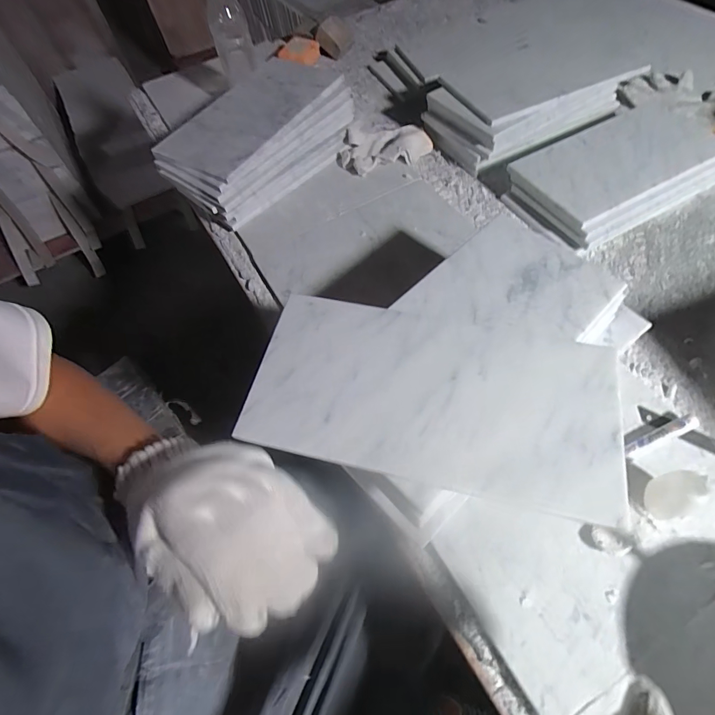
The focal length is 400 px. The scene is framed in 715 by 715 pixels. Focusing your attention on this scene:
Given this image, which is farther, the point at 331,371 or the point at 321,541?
the point at 331,371

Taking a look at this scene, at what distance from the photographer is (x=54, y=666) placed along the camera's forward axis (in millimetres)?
197

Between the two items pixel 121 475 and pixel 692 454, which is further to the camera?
pixel 692 454

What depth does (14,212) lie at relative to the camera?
1.483 metres

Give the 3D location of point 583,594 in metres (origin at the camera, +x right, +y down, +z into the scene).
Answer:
(0.203, 0.213, 0.360)

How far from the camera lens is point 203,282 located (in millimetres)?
1731

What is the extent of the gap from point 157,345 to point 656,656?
6.273ft

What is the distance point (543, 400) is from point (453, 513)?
5.79 inches

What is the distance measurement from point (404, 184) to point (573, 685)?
0.655 metres

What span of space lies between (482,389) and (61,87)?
2562mm

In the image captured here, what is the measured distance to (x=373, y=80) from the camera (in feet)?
2.754

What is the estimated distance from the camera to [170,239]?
1672mm

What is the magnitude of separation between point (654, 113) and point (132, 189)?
1.698 m

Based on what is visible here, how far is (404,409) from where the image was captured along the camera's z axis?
13.12 inches

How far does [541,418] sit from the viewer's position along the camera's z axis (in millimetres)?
323

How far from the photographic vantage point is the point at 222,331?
1.827m

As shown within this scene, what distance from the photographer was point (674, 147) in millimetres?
606

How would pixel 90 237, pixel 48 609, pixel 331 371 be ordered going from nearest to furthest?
pixel 48 609 → pixel 331 371 → pixel 90 237

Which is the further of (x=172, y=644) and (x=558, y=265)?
(x=558, y=265)

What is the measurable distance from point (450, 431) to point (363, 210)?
1.405 feet

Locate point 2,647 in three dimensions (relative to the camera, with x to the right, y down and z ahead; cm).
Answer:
(-16.1, 13.2, 18.1)

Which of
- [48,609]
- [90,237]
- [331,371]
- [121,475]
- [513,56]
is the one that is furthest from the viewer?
[90,237]

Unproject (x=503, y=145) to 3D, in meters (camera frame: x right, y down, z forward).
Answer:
(0.228, -0.332, 0.626)
